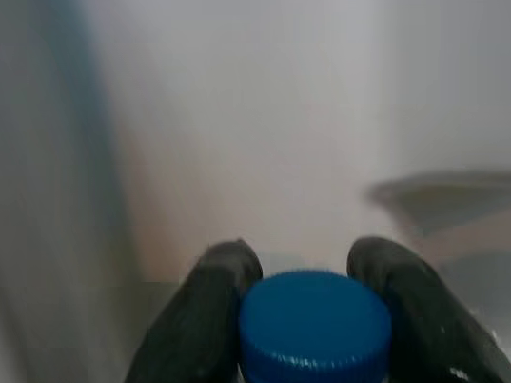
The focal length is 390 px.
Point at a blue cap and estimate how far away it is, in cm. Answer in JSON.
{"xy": [315, 329], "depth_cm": 6.6}
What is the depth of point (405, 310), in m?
0.066
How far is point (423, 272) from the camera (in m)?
0.073
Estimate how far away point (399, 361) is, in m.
0.066
